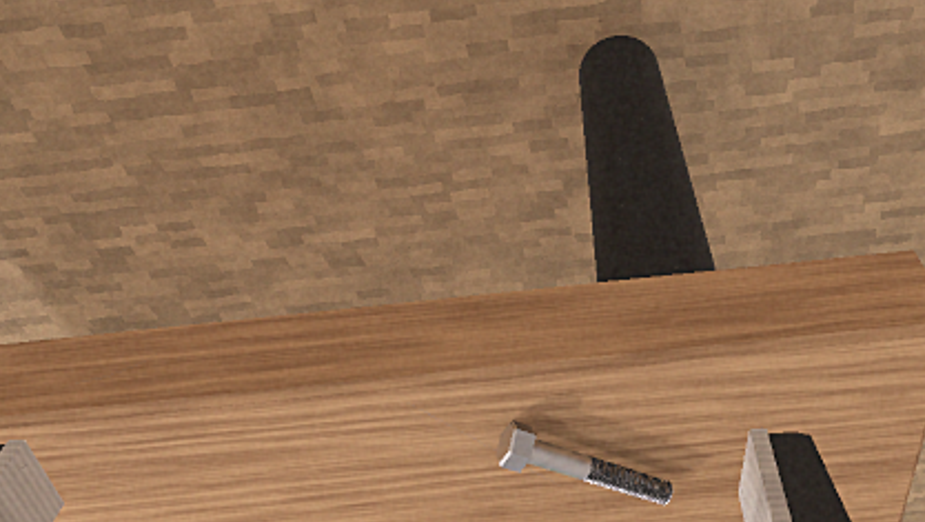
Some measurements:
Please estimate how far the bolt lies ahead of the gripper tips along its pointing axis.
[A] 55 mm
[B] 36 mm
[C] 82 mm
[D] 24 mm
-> [A]
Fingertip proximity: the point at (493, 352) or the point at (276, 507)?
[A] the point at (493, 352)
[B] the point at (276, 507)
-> [A]
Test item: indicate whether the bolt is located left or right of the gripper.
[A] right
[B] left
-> [A]
